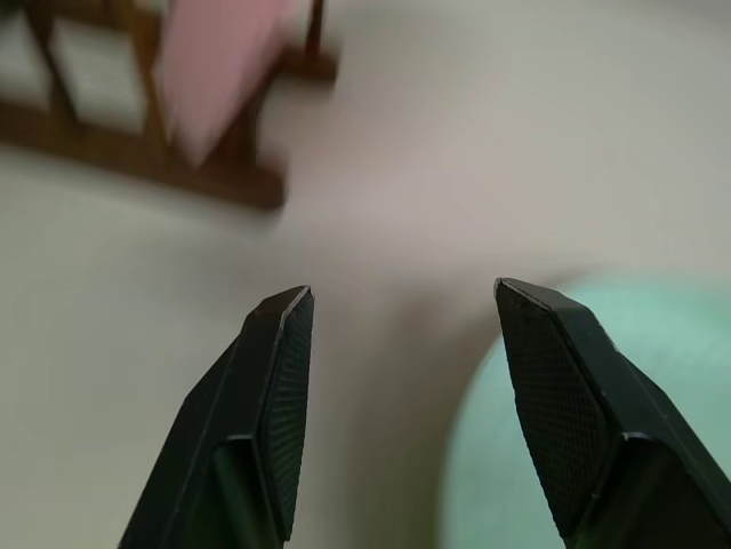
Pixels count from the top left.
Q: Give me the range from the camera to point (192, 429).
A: Approx. 6.1 cm.
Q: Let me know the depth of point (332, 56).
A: Approx. 22.1 cm.
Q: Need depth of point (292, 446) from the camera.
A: Approx. 7.5 cm.
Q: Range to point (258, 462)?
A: Approx. 6.1 cm.
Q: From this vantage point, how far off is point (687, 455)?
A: Approx. 5.6 cm.
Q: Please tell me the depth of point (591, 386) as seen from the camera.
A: Approx. 6.3 cm.
